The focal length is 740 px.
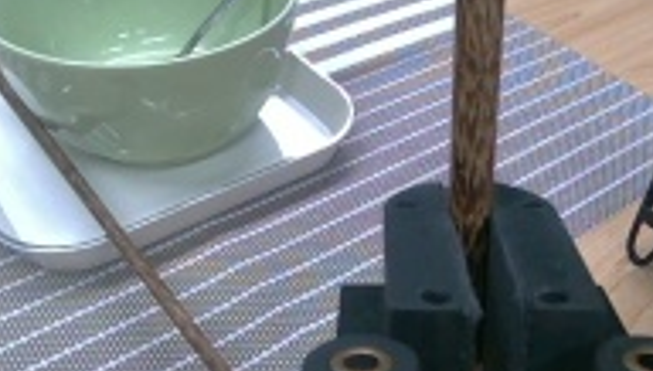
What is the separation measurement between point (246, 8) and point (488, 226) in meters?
0.254

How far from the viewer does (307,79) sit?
0.342 m

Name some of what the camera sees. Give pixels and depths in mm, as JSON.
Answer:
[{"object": "white tray", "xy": [311, 117], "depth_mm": 339}]

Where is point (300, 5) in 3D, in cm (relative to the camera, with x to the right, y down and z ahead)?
(-1.3, -10.2, 42.5)

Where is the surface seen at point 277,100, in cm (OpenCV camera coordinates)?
(-2.2, -3.9, 34.8)

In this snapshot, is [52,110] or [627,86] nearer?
[52,110]

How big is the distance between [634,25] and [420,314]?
40.0 cm

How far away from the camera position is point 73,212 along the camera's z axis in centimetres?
29.1

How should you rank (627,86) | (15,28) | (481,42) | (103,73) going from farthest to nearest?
(627,86) → (15,28) → (103,73) → (481,42)

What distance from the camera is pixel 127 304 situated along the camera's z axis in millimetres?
261

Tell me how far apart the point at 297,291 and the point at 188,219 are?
1.96 inches

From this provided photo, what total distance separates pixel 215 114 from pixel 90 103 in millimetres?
45

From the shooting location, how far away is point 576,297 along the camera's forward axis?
76mm

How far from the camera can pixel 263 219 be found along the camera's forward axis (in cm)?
29.4

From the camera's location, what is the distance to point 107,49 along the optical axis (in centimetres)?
34.0

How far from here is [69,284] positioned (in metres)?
0.268

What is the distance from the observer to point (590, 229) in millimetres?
293

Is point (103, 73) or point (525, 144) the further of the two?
point (525, 144)
